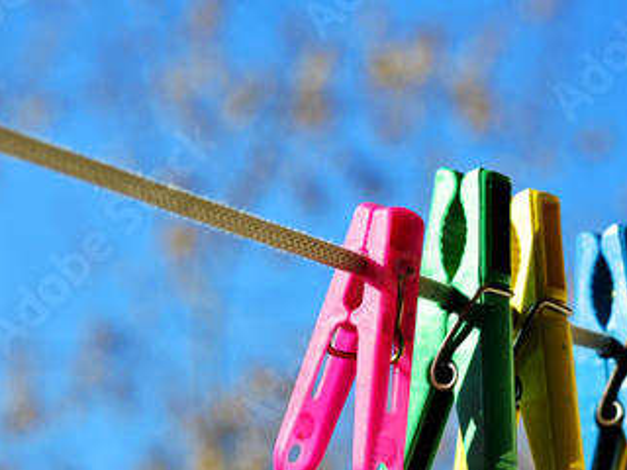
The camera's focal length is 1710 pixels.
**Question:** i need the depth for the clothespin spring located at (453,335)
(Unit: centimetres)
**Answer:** approx. 31.1 centimetres

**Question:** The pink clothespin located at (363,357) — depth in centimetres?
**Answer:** approx. 30.6 centimetres

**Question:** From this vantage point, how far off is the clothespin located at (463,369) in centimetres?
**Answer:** approx. 30.9 centimetres

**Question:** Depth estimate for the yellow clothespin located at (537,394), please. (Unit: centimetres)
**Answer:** approx. 32.3 centimetres

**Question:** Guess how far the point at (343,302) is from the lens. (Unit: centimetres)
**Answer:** approx. 31.4 centimetres

